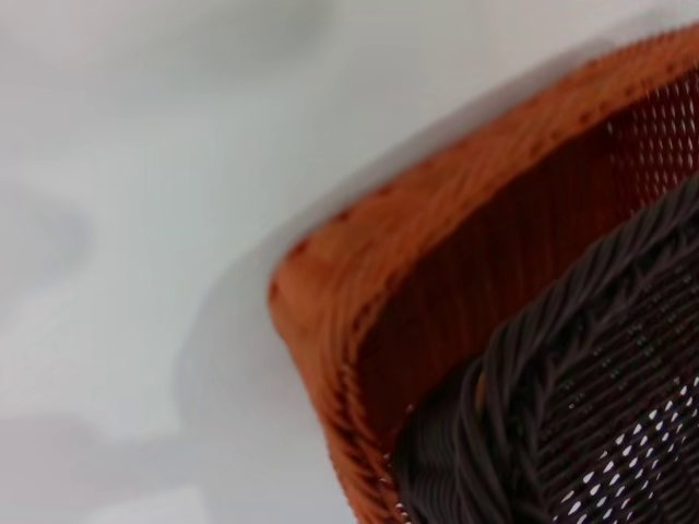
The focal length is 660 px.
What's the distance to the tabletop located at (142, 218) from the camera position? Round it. 25 cm
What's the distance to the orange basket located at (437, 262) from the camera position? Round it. 34 cm
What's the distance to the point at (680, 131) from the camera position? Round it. 37 cm
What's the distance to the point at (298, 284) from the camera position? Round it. 25 cm
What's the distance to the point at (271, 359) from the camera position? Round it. 31 cm
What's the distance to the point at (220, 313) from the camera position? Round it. 28 cm
